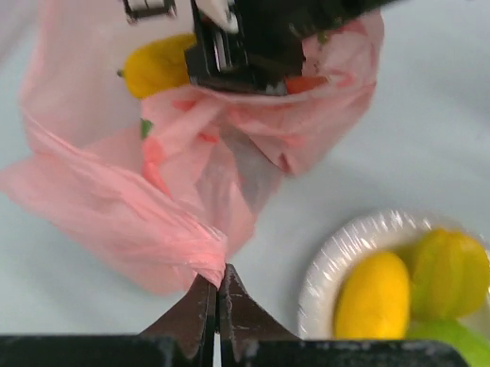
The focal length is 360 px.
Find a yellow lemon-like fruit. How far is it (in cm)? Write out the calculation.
Location: (373, 306)
Edge pixels: (341, 295), (409, 295)
Apparent span = 409 - 341 = 68 px
True span: about 5.6 cm
Depth = focal length * true span / apparent span = 360 * 5.6 / 68 = 29.6 cm
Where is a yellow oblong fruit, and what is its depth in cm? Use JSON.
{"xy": [448, 261], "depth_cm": 30.1}
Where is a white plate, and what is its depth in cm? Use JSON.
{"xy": [387, 228], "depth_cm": 34.6}
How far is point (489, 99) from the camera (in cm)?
40.2
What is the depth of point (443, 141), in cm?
39.3
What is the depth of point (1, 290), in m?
0.39
